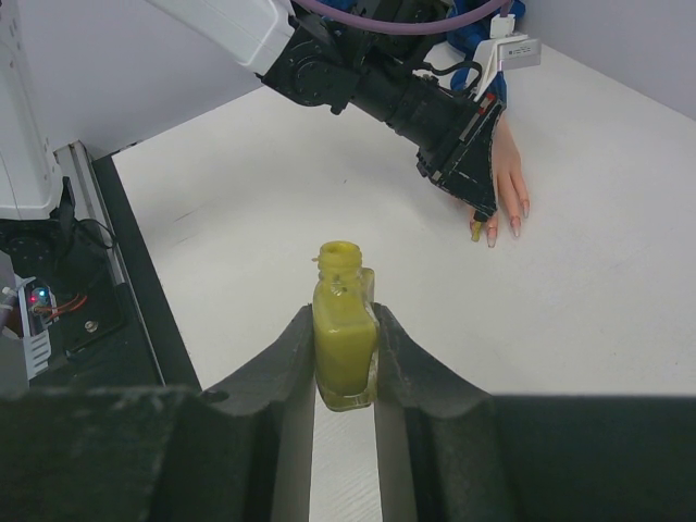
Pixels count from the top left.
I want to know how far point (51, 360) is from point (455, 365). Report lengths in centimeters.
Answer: Approximately 43.9 centimeters
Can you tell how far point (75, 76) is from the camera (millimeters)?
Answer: Approximately 650 millimeters
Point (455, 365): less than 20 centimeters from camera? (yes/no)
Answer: No
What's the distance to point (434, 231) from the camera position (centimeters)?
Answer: Approximately 51.1 centimeters
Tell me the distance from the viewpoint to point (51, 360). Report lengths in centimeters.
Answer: Approximately 46.9 centimeters
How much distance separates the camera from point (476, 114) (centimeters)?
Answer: Approximately 40.0 centimeters
